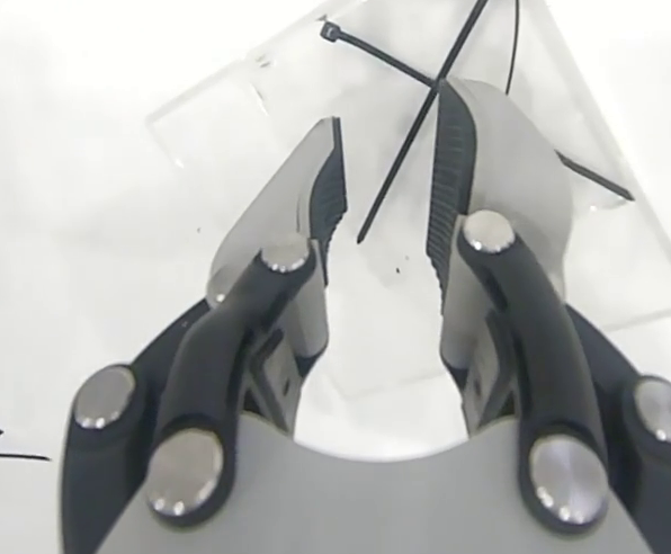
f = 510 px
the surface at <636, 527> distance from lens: 7 centimeters
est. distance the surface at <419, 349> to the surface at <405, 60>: 10 centimeters
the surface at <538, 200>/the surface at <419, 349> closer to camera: the surface at <538, 200>
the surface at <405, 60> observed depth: 13 centimeters
